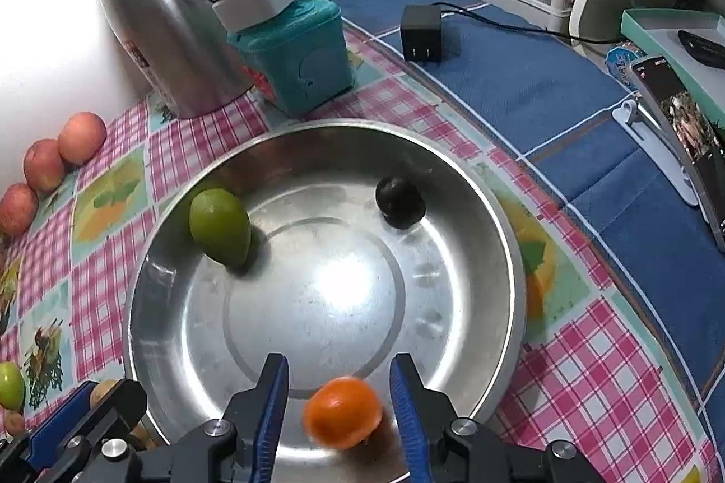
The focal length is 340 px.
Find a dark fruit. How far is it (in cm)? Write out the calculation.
Position in the image: (401, 204)
Opposite edges: (385, 178), (413, 223)
Size in pixels = sqrt((413 - 385)**2 + (223 - 178)**2) = 53 px
Physical size ~ 3.3 cm
Distance = focal length * physical size / size in pixels = 340 * 3.3 / 53 = 21.2 cm
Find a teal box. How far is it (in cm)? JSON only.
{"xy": [296, 53], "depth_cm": 21.7}
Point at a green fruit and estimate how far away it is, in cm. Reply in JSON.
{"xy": [218, 217], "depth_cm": 20.3}
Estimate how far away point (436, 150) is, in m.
0.186
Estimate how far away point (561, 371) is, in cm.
14.8
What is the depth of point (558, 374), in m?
0.148
